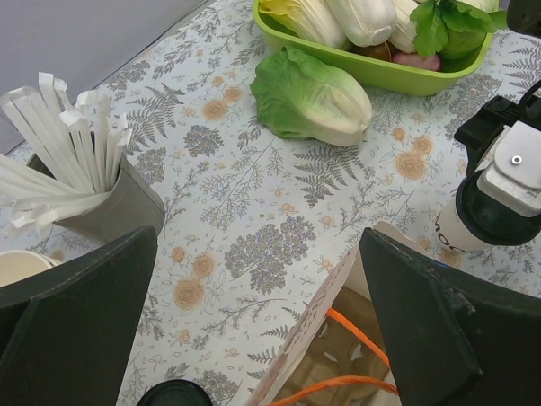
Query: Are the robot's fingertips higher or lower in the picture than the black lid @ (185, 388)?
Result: The robot's fingertips are higher in the picture.
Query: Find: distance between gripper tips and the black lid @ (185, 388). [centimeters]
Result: 34.1 centimeters, roughly.
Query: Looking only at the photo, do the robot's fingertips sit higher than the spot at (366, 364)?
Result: Yes.
